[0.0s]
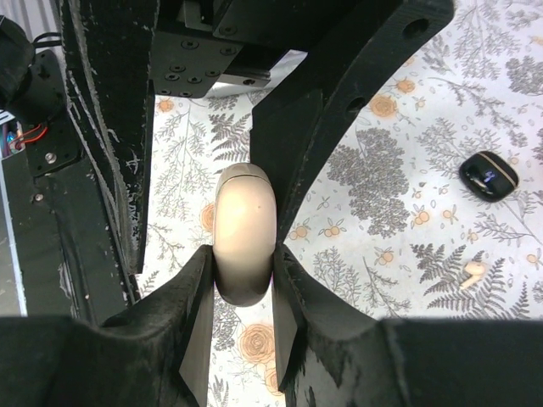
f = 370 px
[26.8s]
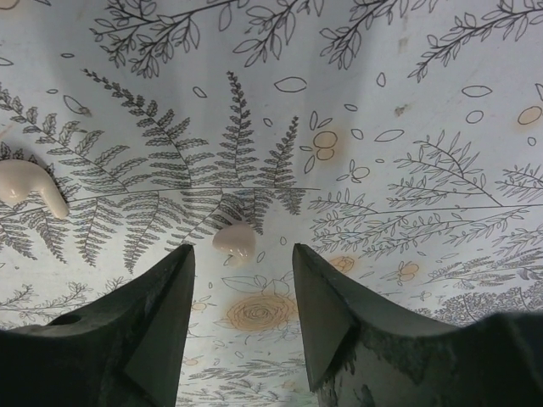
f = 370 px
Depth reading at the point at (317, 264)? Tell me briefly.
I'd say 0.116 m.

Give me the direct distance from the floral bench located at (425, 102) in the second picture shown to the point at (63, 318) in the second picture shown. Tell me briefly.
They're about 0.129 m apart.

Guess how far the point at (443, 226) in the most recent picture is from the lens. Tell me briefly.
The depth is 0.186 m.

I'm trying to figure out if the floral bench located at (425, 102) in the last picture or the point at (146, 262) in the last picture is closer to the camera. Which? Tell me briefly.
The floral bench located at (425, 102) in the last picture, by the look of it.

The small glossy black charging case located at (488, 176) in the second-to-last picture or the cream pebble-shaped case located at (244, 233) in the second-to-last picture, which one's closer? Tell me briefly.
The nearer one is the cream pebble-shaped case.

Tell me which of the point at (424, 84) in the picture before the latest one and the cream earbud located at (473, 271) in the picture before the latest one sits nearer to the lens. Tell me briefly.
I'd say the cream earbud located at (473, 271) in the picture before the latest one.

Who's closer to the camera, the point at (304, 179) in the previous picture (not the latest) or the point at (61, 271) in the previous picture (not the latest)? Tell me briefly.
The point at (304, 179) in the previous picture (not the latest) is nearer.

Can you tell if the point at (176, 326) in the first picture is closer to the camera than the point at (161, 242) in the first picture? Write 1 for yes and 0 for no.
1

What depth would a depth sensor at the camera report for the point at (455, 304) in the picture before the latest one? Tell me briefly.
It's 0.378 m away.

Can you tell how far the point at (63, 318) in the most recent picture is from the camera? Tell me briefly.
About 0.072 m from the camera.

